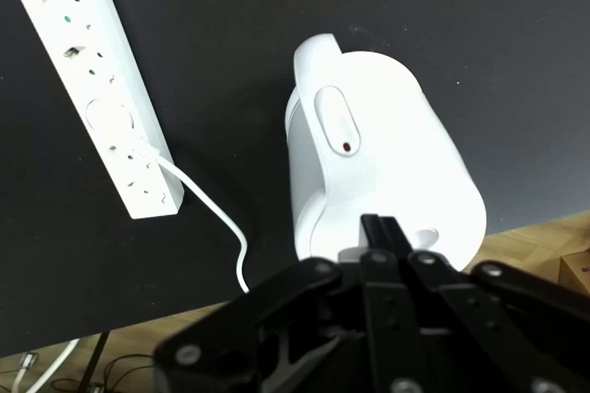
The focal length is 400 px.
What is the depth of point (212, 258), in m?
0.504
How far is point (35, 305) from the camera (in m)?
0.540
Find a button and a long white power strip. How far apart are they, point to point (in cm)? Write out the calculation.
Button: at (334, 113), depth ~ 22.3 cm
Long white power strip: at (78, 28), depth ~ 30.5 cm
Gap in the image plane ~ 20.6 cm
Depth gap = 30.5 - 22.3 = 8.2 cm
Distance = sqrt(gap in the image plane**2 + depth gap**2) = sqrt(20.6**2 + 8.2**2) = 22.2 cm
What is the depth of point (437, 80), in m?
0.374
